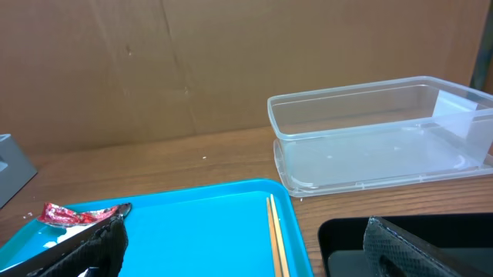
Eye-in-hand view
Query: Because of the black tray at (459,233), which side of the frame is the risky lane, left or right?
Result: right
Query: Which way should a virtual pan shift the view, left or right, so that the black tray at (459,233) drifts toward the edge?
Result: left
